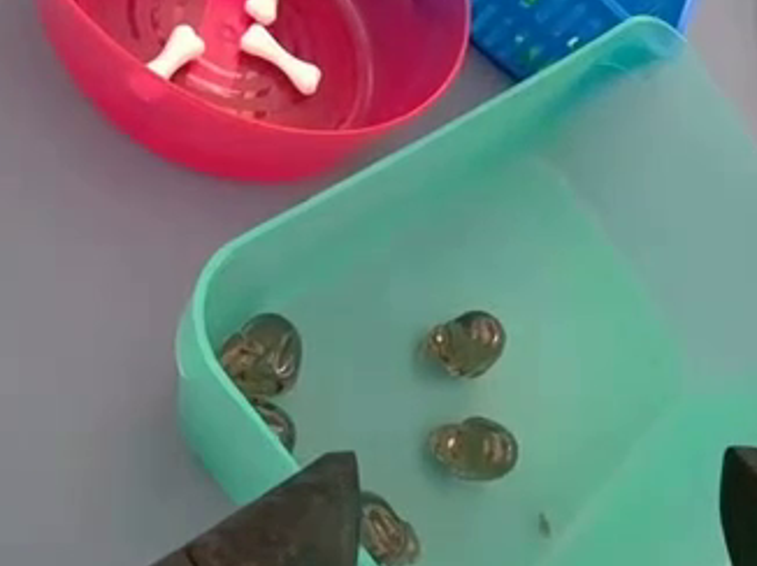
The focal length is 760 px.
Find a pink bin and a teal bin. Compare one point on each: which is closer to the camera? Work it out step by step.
Pink bin: at (395, 89), depth ≈ 23.1 cm
Teal bin: at (744, 367), depth ≈ 27.3 cm
Comparison: 23.1 < 27.3
Answer: pink bin
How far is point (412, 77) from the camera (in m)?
0.226
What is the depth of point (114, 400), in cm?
18.4
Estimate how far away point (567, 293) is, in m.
0.270
